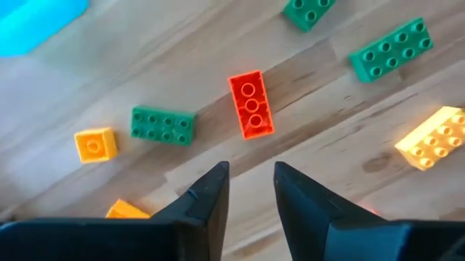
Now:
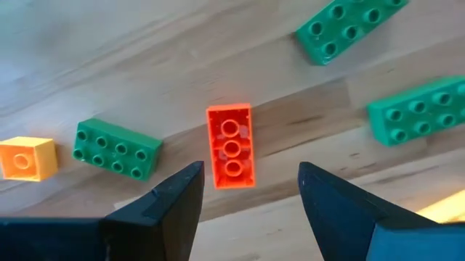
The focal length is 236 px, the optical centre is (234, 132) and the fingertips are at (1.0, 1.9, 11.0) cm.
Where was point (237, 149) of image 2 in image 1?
[256, 105]
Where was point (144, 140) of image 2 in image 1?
[183, 113]
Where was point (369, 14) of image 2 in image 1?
out of view
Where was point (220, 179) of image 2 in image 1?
[247, 131]
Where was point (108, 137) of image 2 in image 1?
[157, 114]
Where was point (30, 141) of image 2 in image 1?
[98, 130]
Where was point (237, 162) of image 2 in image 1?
[258, 116]
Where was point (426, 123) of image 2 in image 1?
[393, 58]
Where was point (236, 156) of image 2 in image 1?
[256, 111]
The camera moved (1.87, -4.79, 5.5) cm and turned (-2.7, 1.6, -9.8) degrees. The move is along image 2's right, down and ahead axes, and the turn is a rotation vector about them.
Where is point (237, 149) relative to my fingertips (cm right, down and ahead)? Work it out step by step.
In image 1: (256, 105)
Lens distortion: small
Corrected for the turn = (256, 105) rotated by (2.7, -1.6, 9.8) degrees = (255, 97)
Shift in y = 97 - 149 = -52 px
Pixels from centre = 97 - 132 = -35 px
Depth = (focal length × move down - pixels from centre × move ahead) / shift = (236 × (-4.79) - (-35) × 5.5) / (-52) = (-1130.44 - (-192.5)) / (-52) = -937.94 / (-52) = 18.0 cm
Right of the camera = (x - centre x) × depth / focal length = (237 - 234) × 18.0 / 236 = 0.2 cm
Down from the camera = (y - centre y) × depth / focal length = (149 - 132) × 18.0 / 236 = 1.3 cm
Offset = (right, down, depth) - fingertips = (0.2, 1.3, 18.0) - (1.0, 1.9, 11.0) = (-0.8, -0.6, 7.0) cm
Would the fingertips close on that exact spot? no
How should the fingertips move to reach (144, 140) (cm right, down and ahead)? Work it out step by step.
In image 1: (183, 113)
Lens distortion: small
Corrected for the turn = (183, 113) rotated by (2.7, -1.6, 9.8) degrees = (181, 93)
Shift in y = 93 - 140 = -47 px
Pixels from centre = 93 - 132 = -39 px
Depth = (focal length × move down - pixels from centre × move ahead) / shift = (236 × (-4.79) - (-39) × 5.5) / (-47) = (-1130.44 - (-214.5)) / (-47) = -915.94 / (-47) = 19.5 cm
Right of the camera = (x - centre x) × depth / focal length = (144 - 234) × 19.5 / 236 = -7.4 cm
Down from the camera = (y - centre y) × depth / focal length = (140 - 132) × 19.5 / 236 = 0.7 cm
Offset = (right, down, depth) - fingertips = (-7.4, 0.7, 19.5) - (1.0, 1.9, 11.0) = (-8.4, -1.2, 8.5) cm
Would the fingertips close on that exact spot? no
